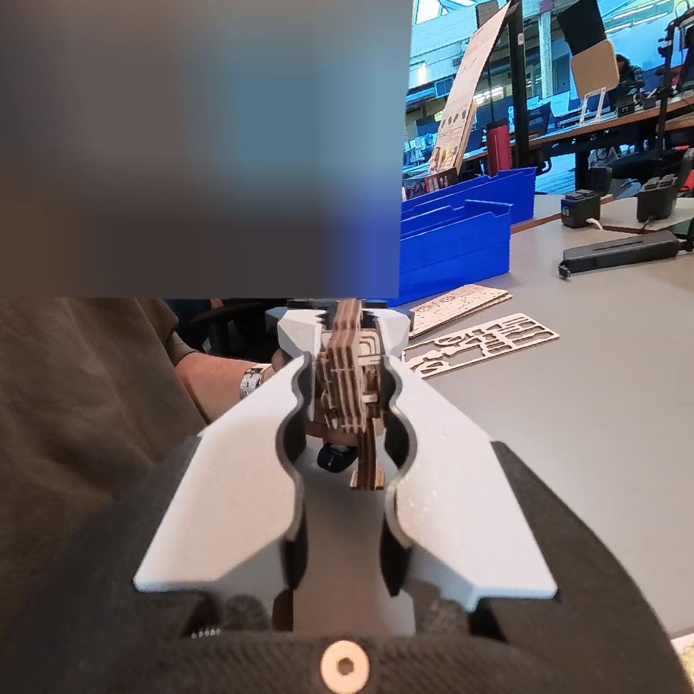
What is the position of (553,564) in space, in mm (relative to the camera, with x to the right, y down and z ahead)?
(34, 36, 62)

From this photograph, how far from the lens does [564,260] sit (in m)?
0.605

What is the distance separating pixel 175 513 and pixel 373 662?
0.045 m

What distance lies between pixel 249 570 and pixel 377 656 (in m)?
0.025

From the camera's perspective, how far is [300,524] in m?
0.071

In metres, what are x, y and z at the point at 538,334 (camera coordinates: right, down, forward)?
(0.213, -0.011, 0.444)

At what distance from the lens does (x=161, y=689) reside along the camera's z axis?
43 mm

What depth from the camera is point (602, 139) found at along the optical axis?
98.07 inches

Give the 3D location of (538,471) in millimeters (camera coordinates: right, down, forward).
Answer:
(133, 87, 265)

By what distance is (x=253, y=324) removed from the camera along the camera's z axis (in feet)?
4.195

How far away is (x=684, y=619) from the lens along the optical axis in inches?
6.43

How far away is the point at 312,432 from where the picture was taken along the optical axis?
0.905 ft

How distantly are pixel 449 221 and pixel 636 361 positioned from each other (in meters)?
0.544

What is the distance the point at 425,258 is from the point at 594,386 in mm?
367

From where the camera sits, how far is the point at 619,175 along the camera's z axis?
110.51 inches

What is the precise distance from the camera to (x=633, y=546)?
0.655 ft
